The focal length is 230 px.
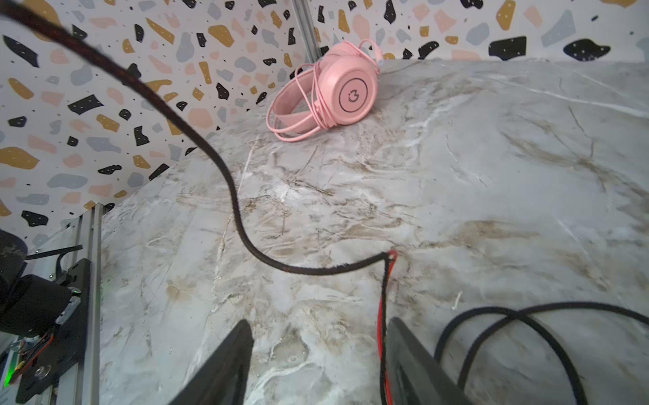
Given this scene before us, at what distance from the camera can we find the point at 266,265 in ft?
0.910

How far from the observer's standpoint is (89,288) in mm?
357

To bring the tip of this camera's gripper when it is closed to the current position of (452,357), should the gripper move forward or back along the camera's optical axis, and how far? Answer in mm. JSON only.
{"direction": "forward", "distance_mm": 75}

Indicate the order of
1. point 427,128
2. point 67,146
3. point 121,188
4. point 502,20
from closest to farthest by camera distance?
point 427,128 → point 502,20 → point 67,146 → point 121,188

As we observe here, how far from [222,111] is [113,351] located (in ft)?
1.857

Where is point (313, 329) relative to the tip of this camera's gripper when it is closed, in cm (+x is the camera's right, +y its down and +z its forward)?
(-0.4, 6.3, 11.8)

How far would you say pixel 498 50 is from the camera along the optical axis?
0.419 m

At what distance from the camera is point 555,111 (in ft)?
0.934

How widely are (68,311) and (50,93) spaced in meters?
0.416

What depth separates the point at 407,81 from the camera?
1.480 ft

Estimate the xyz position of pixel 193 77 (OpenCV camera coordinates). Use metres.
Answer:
(-0.326, -0.297, 0.590)

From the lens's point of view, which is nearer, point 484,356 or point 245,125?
point 484,356

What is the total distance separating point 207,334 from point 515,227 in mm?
325

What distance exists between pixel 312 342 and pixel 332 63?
35.9 cm

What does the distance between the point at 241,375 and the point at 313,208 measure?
23.6cm

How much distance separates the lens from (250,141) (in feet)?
1.664

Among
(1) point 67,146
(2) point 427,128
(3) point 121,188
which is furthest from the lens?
(3) point 121,188

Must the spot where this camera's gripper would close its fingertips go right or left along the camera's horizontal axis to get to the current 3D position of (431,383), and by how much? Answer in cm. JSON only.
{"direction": "right", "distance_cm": 3.1}

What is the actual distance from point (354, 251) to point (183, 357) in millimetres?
206

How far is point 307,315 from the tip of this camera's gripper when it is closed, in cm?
14.0

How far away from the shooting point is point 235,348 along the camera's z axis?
76 millimetres

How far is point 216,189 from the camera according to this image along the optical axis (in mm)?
424

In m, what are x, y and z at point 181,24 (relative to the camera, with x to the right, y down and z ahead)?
(-0.326, -0.390, 0.540)

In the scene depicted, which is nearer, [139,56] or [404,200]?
[404,200]

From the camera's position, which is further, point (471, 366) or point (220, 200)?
point (220, 200)

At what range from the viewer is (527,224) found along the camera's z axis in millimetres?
211

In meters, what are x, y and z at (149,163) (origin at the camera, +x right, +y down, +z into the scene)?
(-0.445, -0.090, 0.596)
